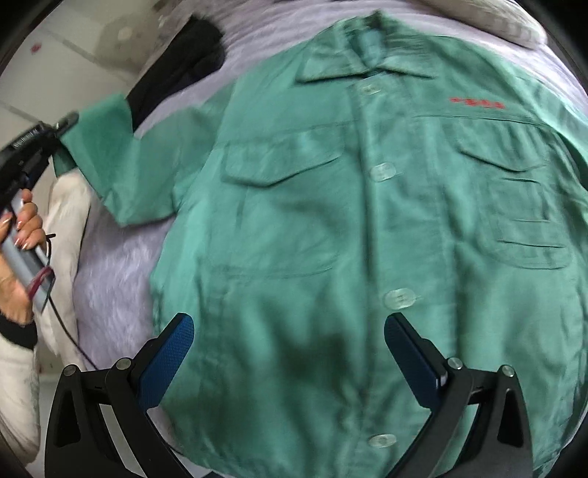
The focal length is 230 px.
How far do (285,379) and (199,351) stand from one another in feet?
0.305

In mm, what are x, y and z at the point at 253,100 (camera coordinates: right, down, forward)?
(-46, -183, 232)

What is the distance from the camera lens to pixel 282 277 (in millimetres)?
185

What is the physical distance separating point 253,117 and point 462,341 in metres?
0.293

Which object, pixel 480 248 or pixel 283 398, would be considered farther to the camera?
pixel 283 398

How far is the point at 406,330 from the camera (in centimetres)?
8.7

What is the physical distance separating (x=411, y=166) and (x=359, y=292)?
0.111 m

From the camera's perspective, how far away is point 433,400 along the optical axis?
0.055 m

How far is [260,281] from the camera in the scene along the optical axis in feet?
0.624

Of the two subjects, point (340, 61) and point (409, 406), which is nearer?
point (409, 406)

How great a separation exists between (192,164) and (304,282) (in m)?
0.199

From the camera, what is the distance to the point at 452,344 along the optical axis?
0.119 meters

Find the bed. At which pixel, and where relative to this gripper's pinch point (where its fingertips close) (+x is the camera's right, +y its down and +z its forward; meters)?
[110,272], offset (-0.297, 0.000, 0.158)

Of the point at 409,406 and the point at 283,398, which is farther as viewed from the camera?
the point at 283,398

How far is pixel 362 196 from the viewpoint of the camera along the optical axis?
17.1cm

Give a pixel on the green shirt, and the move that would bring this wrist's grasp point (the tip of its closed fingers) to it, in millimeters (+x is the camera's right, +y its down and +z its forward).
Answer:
(368,239), offset (57, -45, 35)

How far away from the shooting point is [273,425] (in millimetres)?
153

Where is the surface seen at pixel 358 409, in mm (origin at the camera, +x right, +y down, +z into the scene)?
(51, 117, 132)

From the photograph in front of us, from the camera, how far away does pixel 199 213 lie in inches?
8.84
